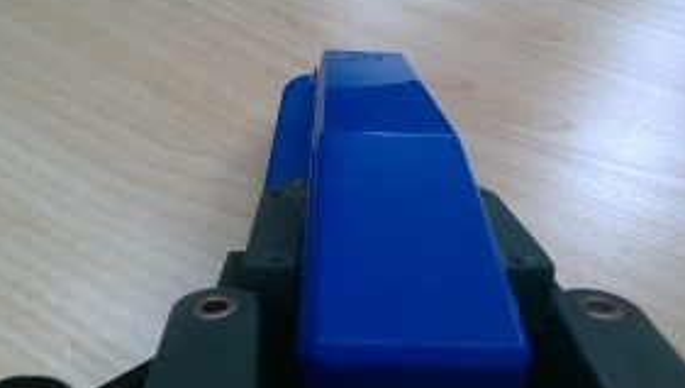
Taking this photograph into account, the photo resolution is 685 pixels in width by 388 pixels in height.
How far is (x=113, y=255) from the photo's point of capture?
14.9 centimetres

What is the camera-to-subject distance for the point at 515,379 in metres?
0.064

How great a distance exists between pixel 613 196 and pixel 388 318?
14.9 centimetres

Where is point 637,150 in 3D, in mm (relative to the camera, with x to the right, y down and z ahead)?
(113, -17, 204)

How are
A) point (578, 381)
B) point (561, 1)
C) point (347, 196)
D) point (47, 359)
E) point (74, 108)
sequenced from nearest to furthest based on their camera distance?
1. point (578, 381)
2. point (347, 196)
3. point (47, 359)
4. point (74, 108)
5. point (561, 1)

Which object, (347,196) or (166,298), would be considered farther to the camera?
(166,298)

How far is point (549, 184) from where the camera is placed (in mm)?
186

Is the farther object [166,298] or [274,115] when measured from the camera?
[274,115]

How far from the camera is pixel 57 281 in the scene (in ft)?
0.466

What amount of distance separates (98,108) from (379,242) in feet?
0.497

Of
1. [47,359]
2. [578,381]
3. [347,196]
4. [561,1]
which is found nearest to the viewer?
[578,381]

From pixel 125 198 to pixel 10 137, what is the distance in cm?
5.1

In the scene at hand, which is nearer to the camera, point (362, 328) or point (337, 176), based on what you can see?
point (362, 328)

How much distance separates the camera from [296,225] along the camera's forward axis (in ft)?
0.291

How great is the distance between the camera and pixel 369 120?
10.1cm

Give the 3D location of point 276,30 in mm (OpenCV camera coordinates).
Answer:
(-29, -73, 235)

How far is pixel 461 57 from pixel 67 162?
0.539ft

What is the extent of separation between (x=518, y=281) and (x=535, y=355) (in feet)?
0.035

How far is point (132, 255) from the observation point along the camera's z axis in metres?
0.150

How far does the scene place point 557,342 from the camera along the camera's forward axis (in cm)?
7.1

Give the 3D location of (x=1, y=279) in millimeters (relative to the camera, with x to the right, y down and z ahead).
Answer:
(-92, 23, 141)

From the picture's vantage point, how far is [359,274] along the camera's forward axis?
0.072 meters

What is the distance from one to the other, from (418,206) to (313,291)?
23mm
